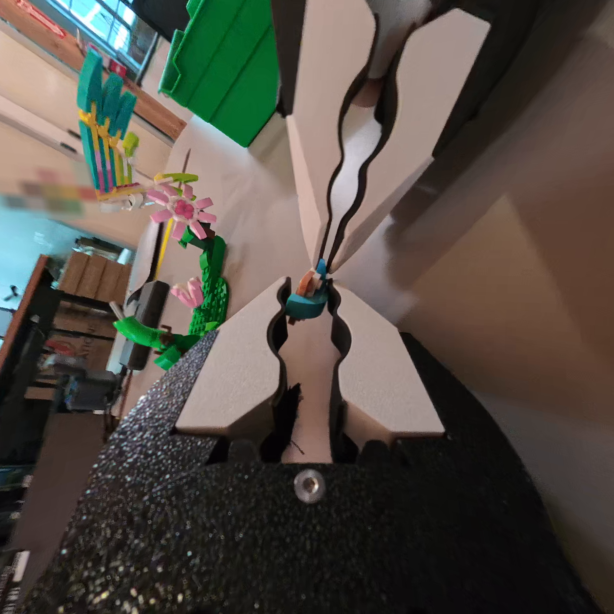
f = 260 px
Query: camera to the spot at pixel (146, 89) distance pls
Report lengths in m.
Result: Roughly 3.516 m.
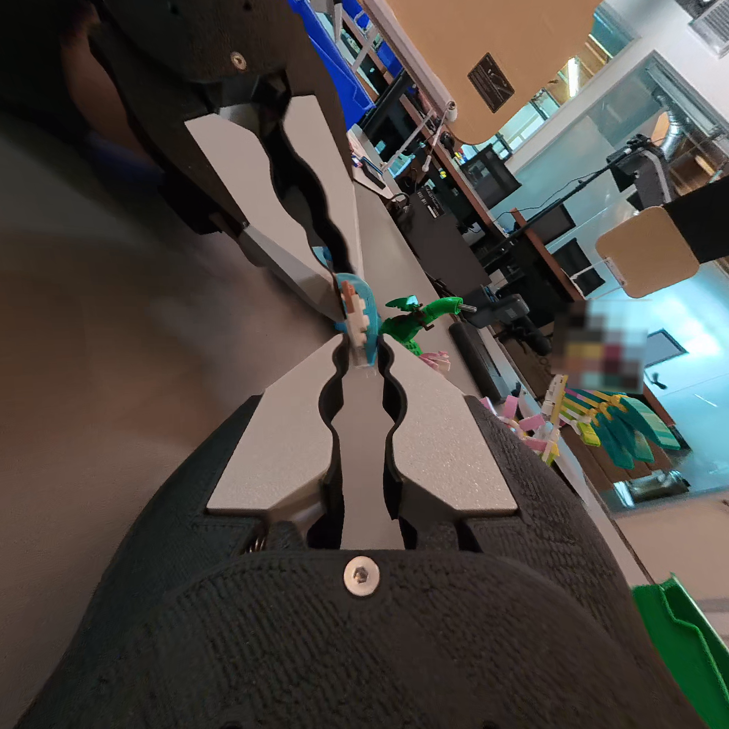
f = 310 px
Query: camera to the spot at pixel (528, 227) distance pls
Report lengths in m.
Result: Roughly 1.489 m.
